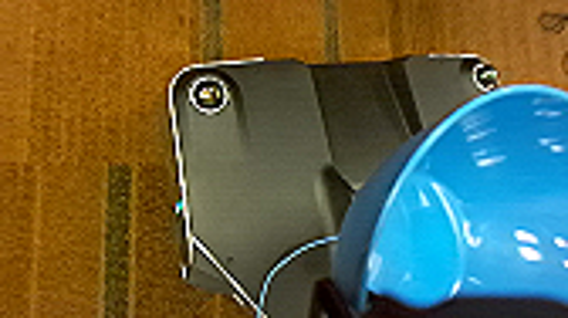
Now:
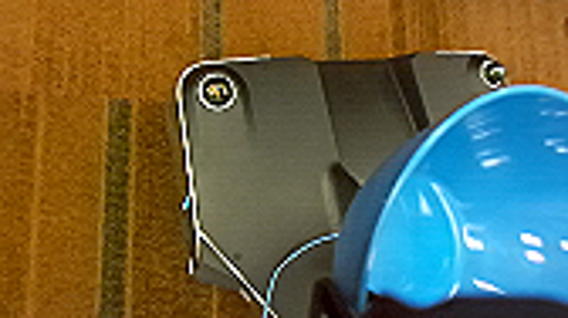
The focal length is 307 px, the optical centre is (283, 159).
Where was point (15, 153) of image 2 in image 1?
[12, 228]
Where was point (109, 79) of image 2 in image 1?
[109, 145]
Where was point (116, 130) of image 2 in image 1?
[116, 197]
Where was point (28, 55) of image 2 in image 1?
[25, 125]
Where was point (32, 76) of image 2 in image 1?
[29, 146]
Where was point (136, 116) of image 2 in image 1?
[136, 182]
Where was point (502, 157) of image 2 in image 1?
moved
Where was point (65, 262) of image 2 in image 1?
out of view
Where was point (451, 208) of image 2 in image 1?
moved
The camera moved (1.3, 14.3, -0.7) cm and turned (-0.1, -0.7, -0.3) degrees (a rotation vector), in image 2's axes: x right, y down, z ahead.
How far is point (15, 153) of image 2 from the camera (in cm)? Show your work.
Match in image 1: (12, 228)
Lens distortion: small
Without the rotation = (12, 228) rotated by (0.1, 0.7, 0.3) degrees = (18, 225)
Disparity in y = 225 - 153 = 72 px
Pixels from centre = 225 - 159 = 66 px
Depth = (focal length * move down - pixels from centre * move ahead) / disparity = (307 * 14.3 - 66 * (-0.7)) / 72 = (4390.1 - (-46.2)) / 72 = 4436.3 / 72 = 61.6 cm
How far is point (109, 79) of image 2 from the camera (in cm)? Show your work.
Match in image 1: (109, 145)
Lens distortion: small
Without the rotation = (109, 145) rotated by (0.1, 0.7, 0.3) degrees = (114, 144)
Disparity in y = 144 - 79 = 65 px
Pixels from centre = 144 - 159 = -15 px
Depth = (focal length * move down - pixels from centre * move ahead) / disparity = (307 * 14.3 - (-15) * (-0.7)) / 65 = (4390.1 - 10.5) / 65 = 4379.6 / 65 = 67.4 cm
